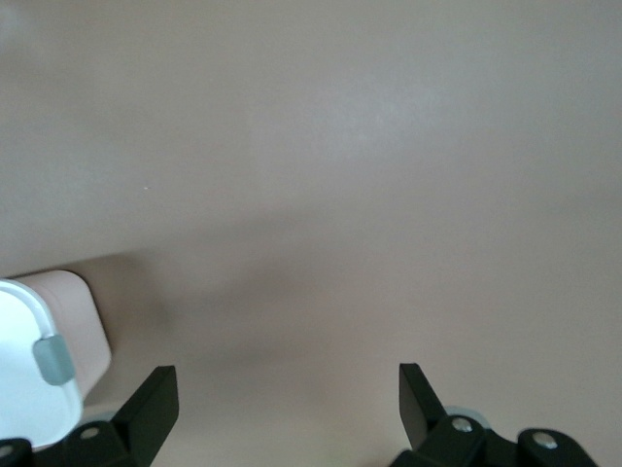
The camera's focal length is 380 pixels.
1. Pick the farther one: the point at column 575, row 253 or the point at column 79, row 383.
the point at column 575, row 253
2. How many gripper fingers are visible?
Two
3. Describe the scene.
A plain, light greyish surface fills most of the view, with soft shadows and reflections on it. A pale container with rounded corners, a light blue lid and a grey-blue tab sits at the left edge. Two black gripper fingers reach in from the bottom.
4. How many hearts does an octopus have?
Three
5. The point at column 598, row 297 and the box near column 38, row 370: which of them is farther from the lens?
the point at column 598, row 297
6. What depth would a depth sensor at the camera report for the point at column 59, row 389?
roughly 49.8 centimeters
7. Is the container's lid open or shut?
Shut
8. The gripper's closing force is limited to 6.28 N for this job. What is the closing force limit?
6.28 N
